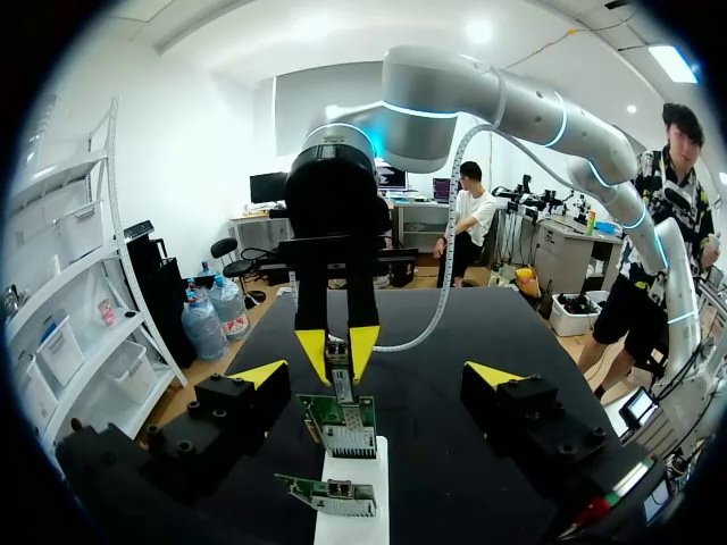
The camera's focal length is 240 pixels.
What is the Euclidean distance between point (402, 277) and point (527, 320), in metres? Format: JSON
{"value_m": 1.896}
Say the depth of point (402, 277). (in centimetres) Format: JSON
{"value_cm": 237.0}
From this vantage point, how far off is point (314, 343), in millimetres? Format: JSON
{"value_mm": 186}
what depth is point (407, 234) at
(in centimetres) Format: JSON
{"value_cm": 262.2}
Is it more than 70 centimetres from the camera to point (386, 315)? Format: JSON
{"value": false}
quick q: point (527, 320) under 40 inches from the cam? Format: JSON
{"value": true}
